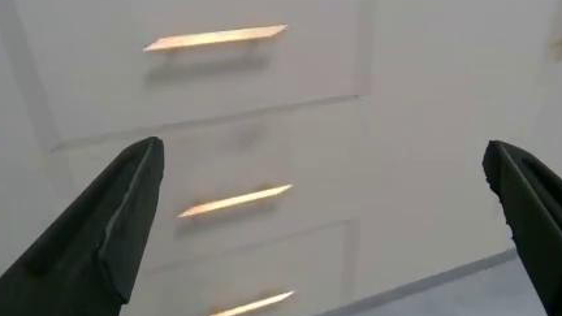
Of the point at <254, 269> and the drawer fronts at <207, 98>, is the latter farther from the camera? no
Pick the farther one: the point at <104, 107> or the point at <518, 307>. point at <518, 307>
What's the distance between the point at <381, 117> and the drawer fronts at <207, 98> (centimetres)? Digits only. 27.3
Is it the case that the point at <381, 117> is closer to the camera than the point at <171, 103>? no
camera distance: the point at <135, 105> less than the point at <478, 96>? yes
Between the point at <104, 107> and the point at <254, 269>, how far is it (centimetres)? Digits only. 37.0
